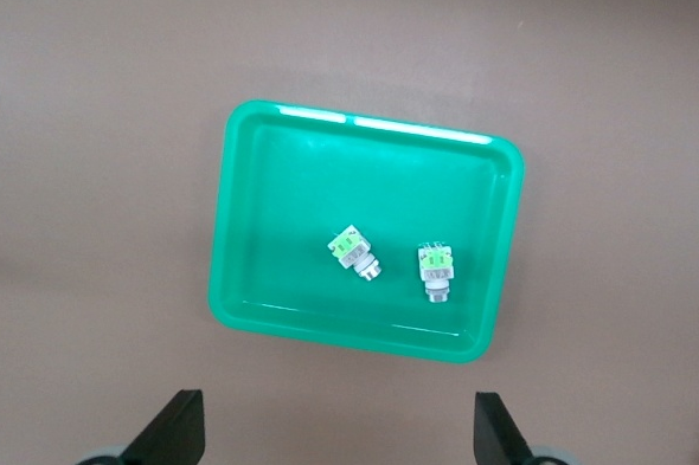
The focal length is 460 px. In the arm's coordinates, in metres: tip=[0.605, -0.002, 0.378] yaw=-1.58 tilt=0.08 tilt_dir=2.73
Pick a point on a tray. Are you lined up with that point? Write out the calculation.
Tray: at (307, 170)
Spot straight below the gripper: (371, 229)
Gap right in the picture ≈ -0.074 m
Gap up in the picture ≈ 0.070 m
Picture right, in the arm's axes = (cos(yaw), sin(yaw)) = (cos(-1.58), sin(-1.58)) = (-0.009, -1.000)
Picture up, in the arm's axes = (-sin(yaw), cos(yaw)) = (1.000, -0.009)
Move = gap right × picture right + gap up × picture up = -0.074 × (-0.009, -1.000) + 0.070 × (1.000, -0.009) = (0.071, 0.073) m
Goal = tip + move = (0.605, -0.002) + (0.071, 0.073) = (0.676, 0.071) m
Length of the move = √(0.071² + 0.073²) = 0.102 m
Lined up (within 0.02 m)? 0.102 ≥ 0.02, so no
